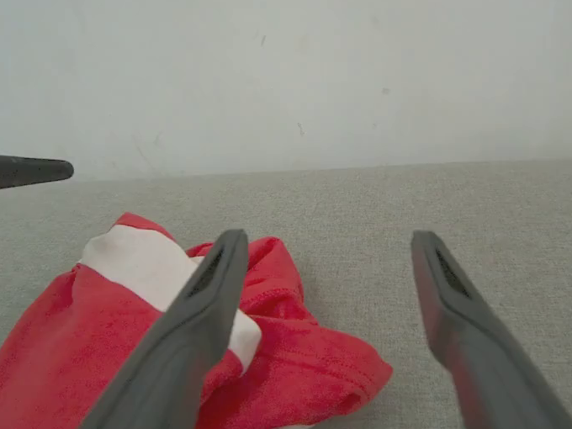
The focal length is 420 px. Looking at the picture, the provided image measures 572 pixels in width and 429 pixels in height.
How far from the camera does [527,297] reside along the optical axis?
254 mm

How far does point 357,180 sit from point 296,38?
0.222 metres

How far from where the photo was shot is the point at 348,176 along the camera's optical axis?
1.451ft

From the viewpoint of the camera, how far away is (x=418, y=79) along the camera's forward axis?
1.700ft

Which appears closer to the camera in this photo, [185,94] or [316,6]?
[316,6]

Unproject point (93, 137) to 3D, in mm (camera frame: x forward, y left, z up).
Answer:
(684, 306, 123)

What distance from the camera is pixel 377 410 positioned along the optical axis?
21.7cm

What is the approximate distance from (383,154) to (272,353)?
45.2 cm

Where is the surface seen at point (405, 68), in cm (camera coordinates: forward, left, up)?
(51.4, -15.5, 19.0)

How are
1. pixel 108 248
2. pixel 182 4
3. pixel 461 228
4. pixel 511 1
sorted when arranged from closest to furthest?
pixel 108 248
pixel 461 228
pixel 511 1
pixel 182 4

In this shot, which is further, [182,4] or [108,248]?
[182,4]

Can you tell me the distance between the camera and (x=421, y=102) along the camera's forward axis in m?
0.535

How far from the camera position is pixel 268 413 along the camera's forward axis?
0.183m

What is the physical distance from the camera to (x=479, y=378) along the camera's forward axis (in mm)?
65

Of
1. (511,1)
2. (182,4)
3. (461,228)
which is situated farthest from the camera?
(182,4)

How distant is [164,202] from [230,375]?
0.977 feet

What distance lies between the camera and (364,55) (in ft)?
1.691

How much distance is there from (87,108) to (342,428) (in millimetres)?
612

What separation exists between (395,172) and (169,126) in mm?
374

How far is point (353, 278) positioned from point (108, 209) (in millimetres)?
290

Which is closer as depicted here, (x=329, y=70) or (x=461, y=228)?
(x=461, y=228)

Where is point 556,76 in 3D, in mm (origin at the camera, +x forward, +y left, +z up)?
(478, -343, 174)

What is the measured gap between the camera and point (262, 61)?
549 millimetres
